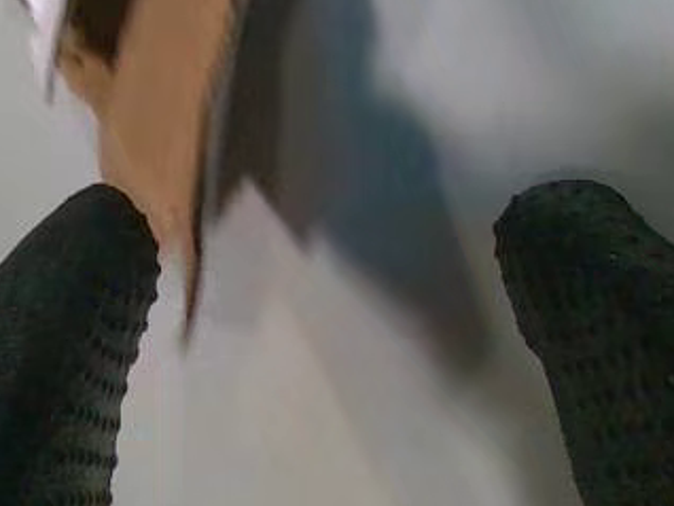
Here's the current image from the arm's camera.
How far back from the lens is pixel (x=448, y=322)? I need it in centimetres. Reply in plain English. Estimated at 11.3 centimeters.
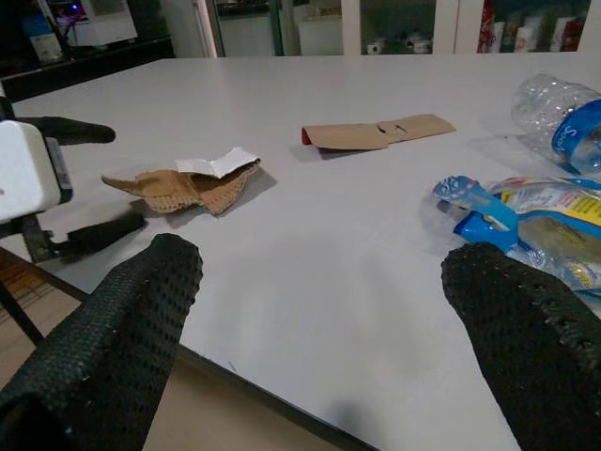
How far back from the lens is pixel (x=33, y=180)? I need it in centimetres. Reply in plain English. Estimated at 18.6 centimeters.
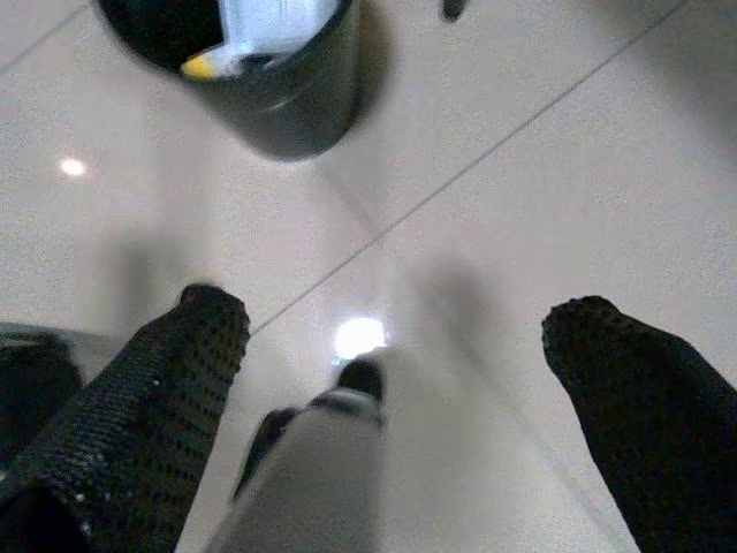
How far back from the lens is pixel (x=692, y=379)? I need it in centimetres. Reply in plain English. Estimated at 6.7 centimeters.
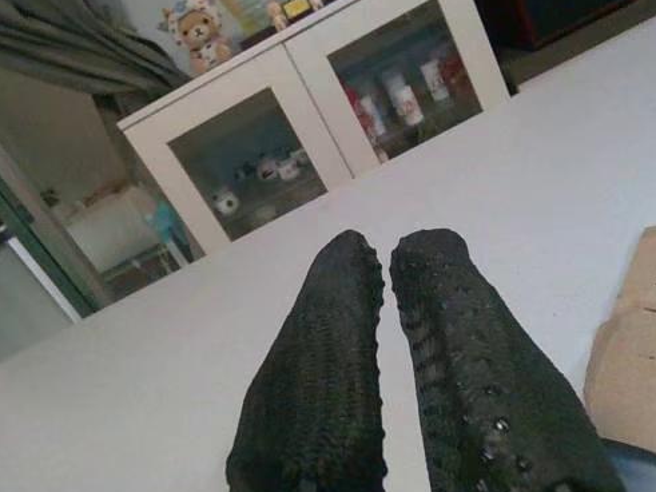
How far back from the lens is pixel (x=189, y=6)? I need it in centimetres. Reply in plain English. Estimated at 113.1 centimeters.
